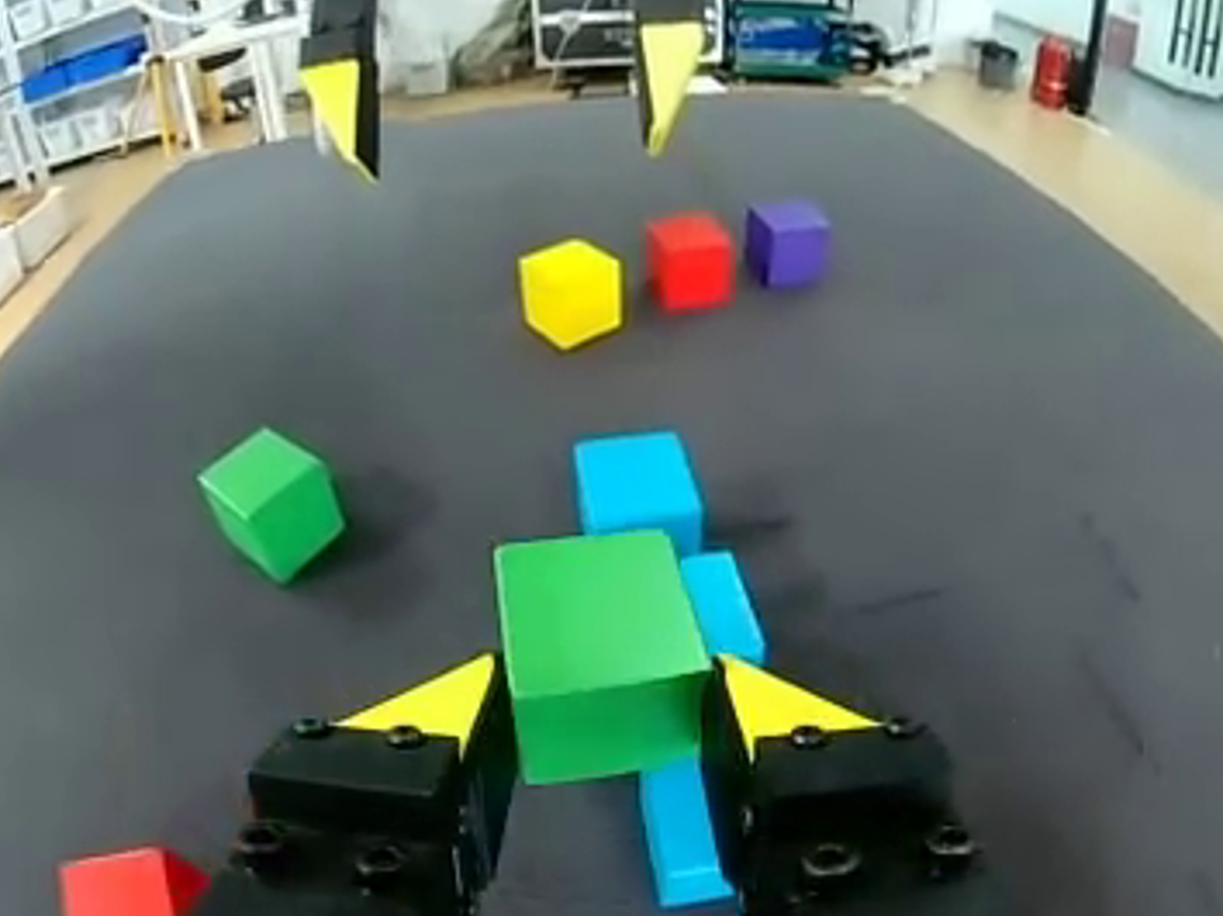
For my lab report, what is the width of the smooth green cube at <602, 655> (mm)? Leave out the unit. 28
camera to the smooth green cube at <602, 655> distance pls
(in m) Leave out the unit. 0.095
